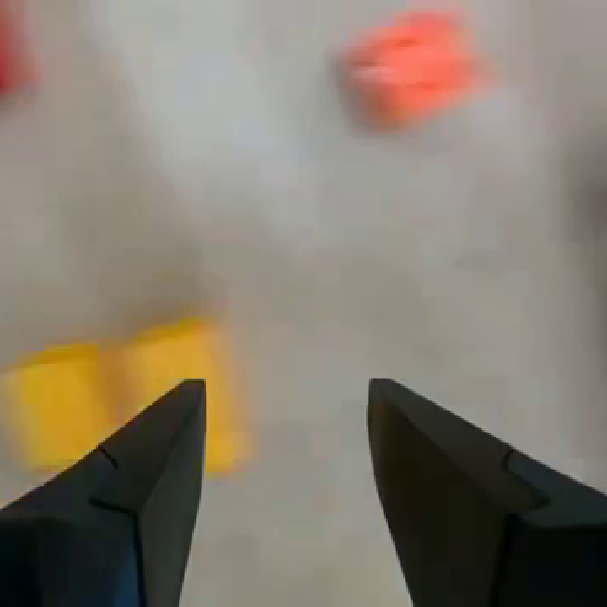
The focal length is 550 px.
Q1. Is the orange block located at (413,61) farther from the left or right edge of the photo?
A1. Left

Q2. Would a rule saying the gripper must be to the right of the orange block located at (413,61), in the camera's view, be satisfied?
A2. No

